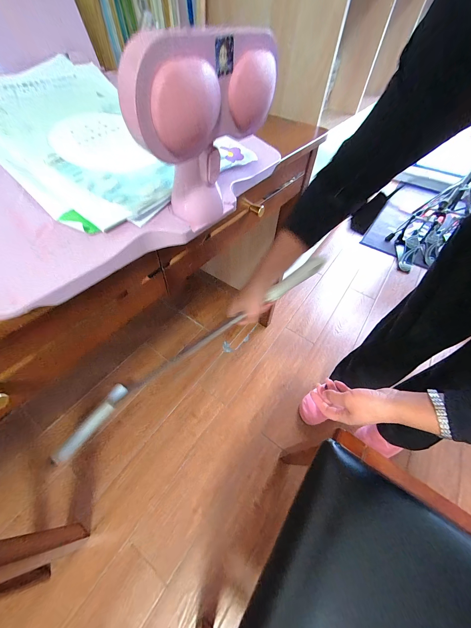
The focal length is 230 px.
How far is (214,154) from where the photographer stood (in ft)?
0.732

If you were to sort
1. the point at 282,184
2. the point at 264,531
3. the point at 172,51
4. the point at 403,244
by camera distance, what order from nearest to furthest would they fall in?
1. the point at 172,51
2. the point at 282,184
3. the point at 264,531
4. the point at 403,244

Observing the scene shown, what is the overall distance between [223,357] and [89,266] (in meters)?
0.796

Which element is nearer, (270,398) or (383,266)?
(270,398)

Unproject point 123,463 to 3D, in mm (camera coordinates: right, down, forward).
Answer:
(-354, 475, 739)

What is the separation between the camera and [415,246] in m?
1.353

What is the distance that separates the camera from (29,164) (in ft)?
0.866

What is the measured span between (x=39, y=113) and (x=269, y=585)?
27.99 inches

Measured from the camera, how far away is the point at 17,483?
69.0cm

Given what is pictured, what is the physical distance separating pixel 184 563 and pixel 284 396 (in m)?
0.550

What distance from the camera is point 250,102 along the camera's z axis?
0.204m

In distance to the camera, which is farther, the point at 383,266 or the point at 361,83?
the point at 383,266

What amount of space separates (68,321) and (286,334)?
35.97 inches

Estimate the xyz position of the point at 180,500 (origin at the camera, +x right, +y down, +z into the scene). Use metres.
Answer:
(-0.166, 0.561, 0.702)

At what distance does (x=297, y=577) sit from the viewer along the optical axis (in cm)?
34.0

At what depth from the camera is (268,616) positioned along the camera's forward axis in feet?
1.012

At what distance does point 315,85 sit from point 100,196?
53.9 cm

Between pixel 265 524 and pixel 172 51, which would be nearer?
pixel 172 51

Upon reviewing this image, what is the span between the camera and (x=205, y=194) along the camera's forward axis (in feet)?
0.842

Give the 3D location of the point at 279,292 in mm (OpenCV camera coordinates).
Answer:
(79, -38, 417)

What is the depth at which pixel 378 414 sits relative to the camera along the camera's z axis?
0.312 metres

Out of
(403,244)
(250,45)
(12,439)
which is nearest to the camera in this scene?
(250,45)

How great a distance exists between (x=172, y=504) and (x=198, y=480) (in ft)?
0.297
